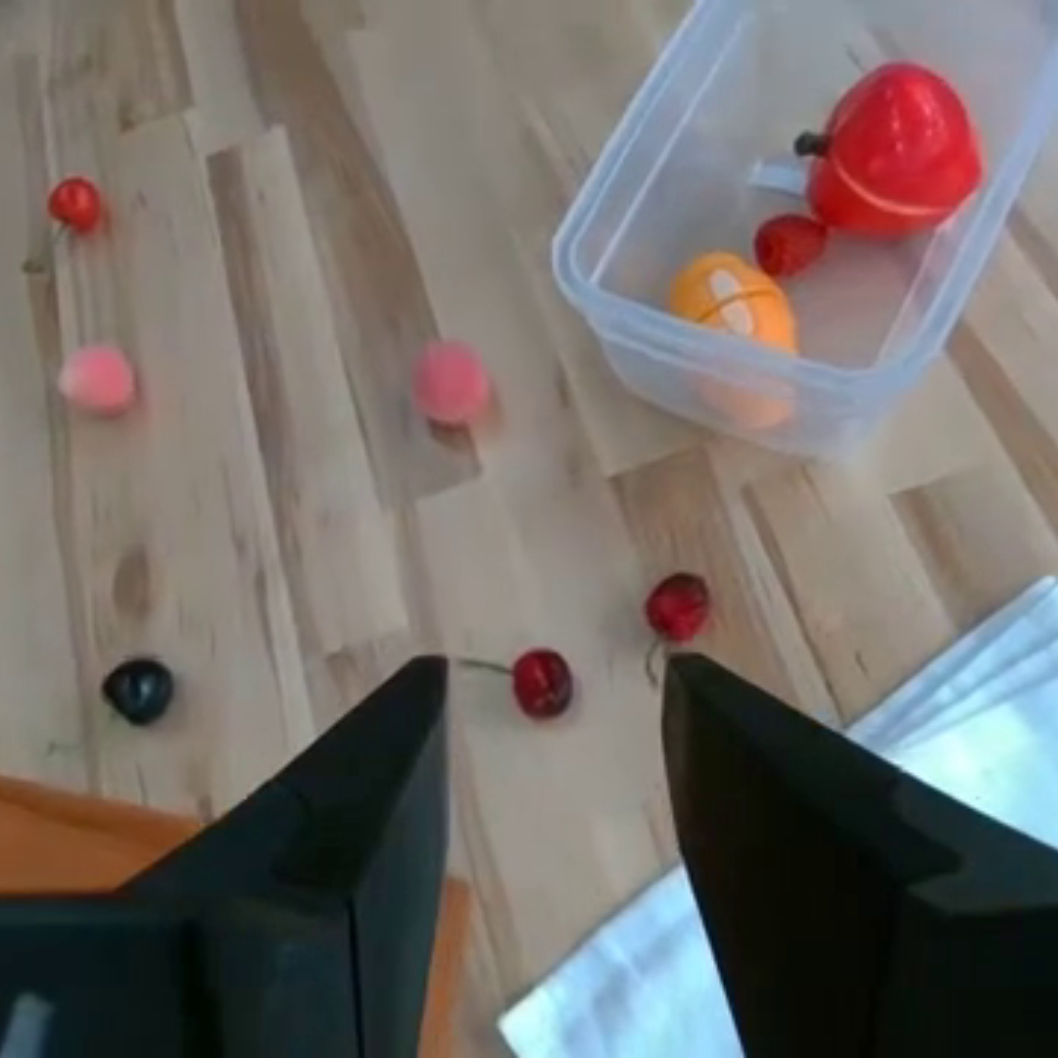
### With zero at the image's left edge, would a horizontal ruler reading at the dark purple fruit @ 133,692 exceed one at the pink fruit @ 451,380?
no

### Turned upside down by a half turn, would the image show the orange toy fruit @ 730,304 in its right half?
no

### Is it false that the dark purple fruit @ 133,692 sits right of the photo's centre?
yes

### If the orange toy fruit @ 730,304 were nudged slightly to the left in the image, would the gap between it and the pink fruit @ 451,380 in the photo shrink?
yes

